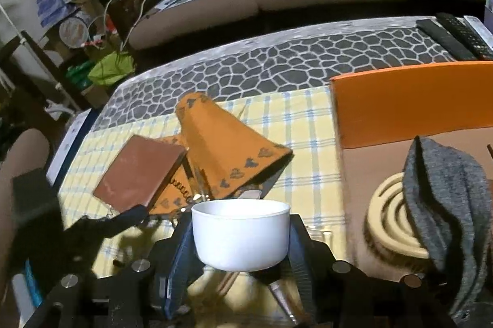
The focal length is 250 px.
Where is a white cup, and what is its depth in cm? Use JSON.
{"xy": [238, 234], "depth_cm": 9.4}
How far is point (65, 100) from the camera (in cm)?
109.2
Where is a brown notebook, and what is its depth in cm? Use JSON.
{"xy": [146, 163], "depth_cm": 31.1}
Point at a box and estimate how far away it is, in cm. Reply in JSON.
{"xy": [377, 127], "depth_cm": 22.0}
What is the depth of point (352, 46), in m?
0.364
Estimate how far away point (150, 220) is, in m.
0.281
